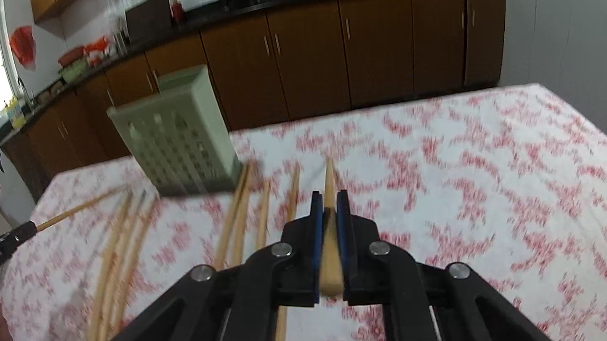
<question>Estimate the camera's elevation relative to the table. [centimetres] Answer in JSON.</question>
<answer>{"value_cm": 20.9}</answer>
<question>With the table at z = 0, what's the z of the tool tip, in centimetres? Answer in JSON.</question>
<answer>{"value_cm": 10.6}</answer>
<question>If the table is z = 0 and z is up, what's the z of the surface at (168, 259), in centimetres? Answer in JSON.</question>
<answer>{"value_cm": 0.0}</answer>
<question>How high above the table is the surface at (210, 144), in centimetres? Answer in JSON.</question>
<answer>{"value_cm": 7.3}</answer>
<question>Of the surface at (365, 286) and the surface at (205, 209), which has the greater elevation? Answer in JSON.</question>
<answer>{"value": "surface at (365, 286)"}</answer>
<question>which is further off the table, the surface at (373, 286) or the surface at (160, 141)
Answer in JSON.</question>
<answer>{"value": "surface at (373, 286)"}</answer>
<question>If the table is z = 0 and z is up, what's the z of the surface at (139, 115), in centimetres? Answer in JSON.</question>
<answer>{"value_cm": 12.8}</answer>
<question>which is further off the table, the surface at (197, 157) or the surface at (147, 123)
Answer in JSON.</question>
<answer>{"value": "surface at (147, 123)"}</answer>
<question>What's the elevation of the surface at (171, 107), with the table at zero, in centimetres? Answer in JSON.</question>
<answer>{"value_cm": 12.7}</answer>
